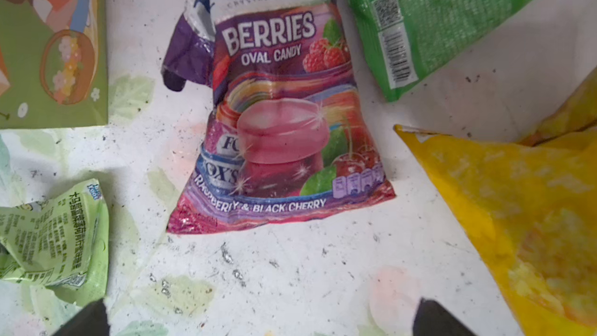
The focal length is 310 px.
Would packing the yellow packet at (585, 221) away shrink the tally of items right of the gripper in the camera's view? yes
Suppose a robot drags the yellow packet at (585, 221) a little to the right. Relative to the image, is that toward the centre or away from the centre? away from the centre
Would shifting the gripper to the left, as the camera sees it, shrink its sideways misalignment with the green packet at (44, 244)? yes
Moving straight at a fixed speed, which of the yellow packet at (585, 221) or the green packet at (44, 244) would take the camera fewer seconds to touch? the yellow packet
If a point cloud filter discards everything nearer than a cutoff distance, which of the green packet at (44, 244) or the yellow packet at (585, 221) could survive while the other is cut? the green packet
